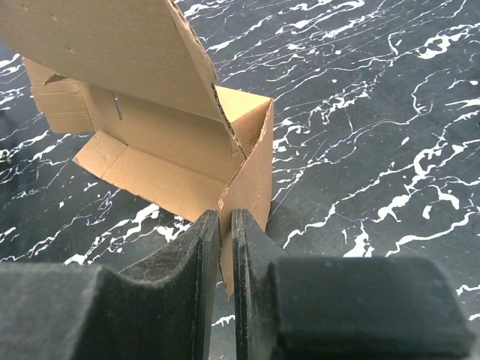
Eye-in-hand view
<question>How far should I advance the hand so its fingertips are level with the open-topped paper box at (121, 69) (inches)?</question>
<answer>3.1 inches</answer>
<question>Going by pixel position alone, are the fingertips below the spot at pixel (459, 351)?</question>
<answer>no</answer>
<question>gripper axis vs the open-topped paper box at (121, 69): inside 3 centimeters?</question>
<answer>no</answer>
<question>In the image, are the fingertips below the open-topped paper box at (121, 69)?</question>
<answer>yes</answer>
